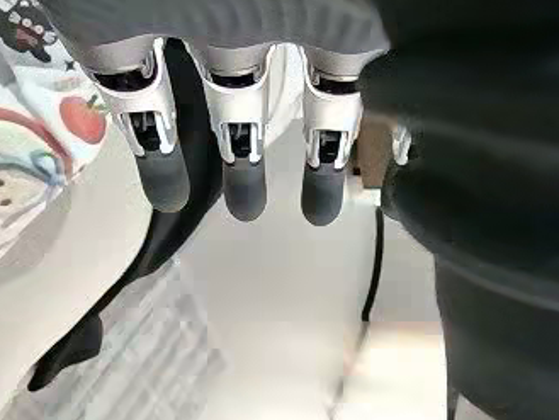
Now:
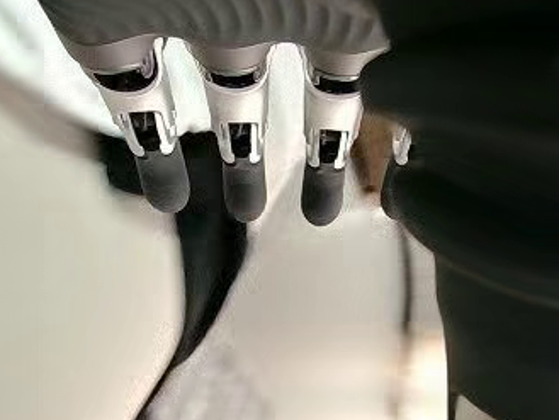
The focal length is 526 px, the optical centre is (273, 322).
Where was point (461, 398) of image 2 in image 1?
on the gripper
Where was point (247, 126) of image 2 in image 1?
on the gripper
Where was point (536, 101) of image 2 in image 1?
on the gripper
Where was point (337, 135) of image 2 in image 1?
on the gripper
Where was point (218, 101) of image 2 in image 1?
on the gripper
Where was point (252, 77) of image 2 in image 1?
on the gripper
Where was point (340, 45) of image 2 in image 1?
on the gripper
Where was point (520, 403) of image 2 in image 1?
on the gripper
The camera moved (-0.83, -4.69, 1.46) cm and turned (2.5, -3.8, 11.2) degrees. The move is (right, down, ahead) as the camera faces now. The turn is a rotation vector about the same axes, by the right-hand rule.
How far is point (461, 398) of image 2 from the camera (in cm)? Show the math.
Same point in image 1: it moves with the camera, so can't triangulate
Estimated depth ≈ 8.7 cm
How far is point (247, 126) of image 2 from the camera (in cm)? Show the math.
Same point in image 1: it moves with the camera, so can't triangulate
Estimated depth ≈ 15.3 cm
